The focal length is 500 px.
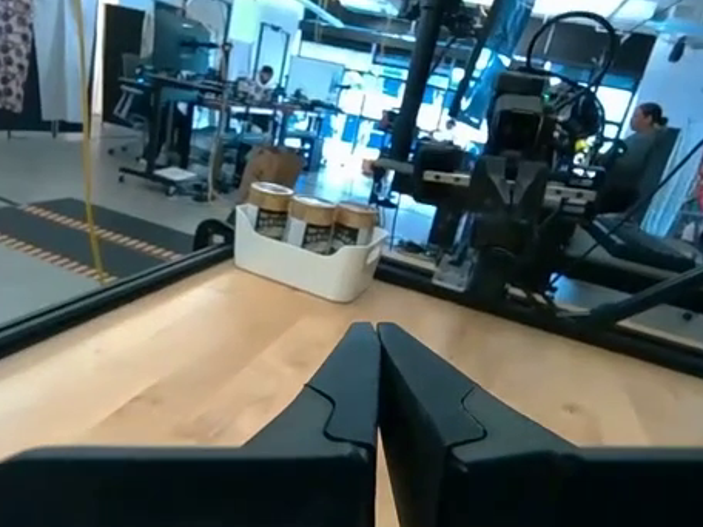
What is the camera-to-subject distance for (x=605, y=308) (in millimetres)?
718

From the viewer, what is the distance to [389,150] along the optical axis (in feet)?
3.79

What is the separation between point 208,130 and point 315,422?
501.8 centimetres

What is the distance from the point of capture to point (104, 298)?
1.585 ft

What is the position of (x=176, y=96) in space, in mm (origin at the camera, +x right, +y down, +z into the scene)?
(-1511, -1440, 4220)

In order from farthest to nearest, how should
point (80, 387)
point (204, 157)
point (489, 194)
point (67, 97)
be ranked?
1. point (67, 97)
2. point (204, 157)
3. point (489, 194)
4. point (80, 387)

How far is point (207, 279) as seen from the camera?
2.055 feet

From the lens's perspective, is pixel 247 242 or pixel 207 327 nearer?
pixel 207 327

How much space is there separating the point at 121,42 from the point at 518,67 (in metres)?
4.67

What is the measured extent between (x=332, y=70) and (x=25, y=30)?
3156 millimetres

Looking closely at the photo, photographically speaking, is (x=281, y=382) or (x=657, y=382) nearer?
(x=281, y=382)

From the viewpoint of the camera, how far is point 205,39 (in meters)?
4.35

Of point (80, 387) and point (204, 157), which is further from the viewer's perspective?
point (204, 157)

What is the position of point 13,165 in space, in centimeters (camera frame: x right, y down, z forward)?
(-283.0, -81.8, 399.7)

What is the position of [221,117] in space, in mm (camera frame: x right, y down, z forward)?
(-1164, -1296, 4390)

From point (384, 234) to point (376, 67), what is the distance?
4.39m

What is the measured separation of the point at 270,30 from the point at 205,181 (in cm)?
161.3

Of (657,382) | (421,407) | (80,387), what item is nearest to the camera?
(421,407)

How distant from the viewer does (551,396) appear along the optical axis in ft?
1.76

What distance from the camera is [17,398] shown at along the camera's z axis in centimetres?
34.1

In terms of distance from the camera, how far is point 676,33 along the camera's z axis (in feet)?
15.95

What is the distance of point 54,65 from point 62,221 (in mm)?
3018

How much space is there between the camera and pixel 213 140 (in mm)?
4676
